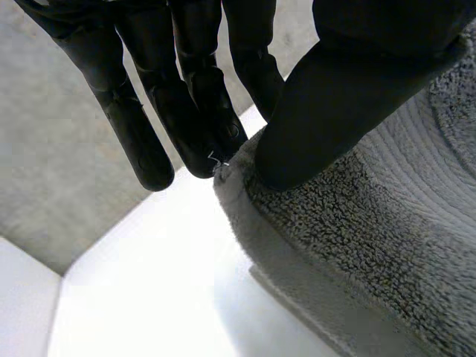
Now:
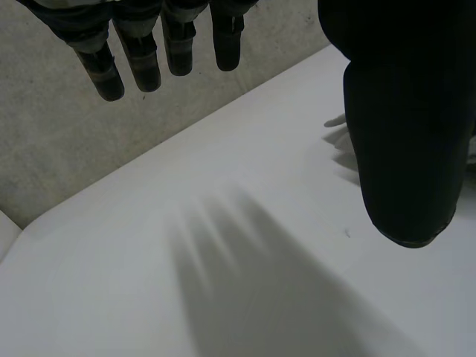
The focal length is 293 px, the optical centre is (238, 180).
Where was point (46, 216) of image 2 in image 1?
[82, 260]
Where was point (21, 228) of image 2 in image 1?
[61, 274]
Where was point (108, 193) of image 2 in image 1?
[139, 230]
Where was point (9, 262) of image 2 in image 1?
[64, 309]
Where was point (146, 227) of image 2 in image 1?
[189, 257]
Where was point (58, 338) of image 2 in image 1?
out of view
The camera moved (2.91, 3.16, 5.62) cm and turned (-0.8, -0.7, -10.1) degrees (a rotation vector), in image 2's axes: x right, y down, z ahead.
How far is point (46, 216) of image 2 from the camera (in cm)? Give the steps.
Match in image 1: (82, 260)
Lens distortion: small
Corrected for the turn = (82, 260) rotated by (0.8, 0.7, 10.1) degrees = (76, 227)
Disparity in x = 76 - 46 = 30 px
Pixels from centre = 76 - 238 = -162 px
Depth = (focal length * move right - pixels from centre * move ahead) / disparity = (293 * 2.91 - (-162) * 5.62) / 30 = (852.63 - (-910.44)) / 30 = 1763.07 / 30 = 58.8 cm
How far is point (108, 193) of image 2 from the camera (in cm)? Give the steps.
Match in image 1: (139, 230)
Lens distortion: small
Corrected for the turn = (139, 230) rotated by (0.8, 0.7, 10.1) degrees = (136, 208)
Disparity in x = 136 - 108 = 28 px
Pixels from centre = 136 - 238 = -102 px
Depth = (focal length * move right - pixels from centre * move ahead) / disparity = (293 * 2.91 - (-102) * 5.62) / 28 = (852.63 - (-573.24)) / 28 = 1425.87 / 28 = 50.9 cm
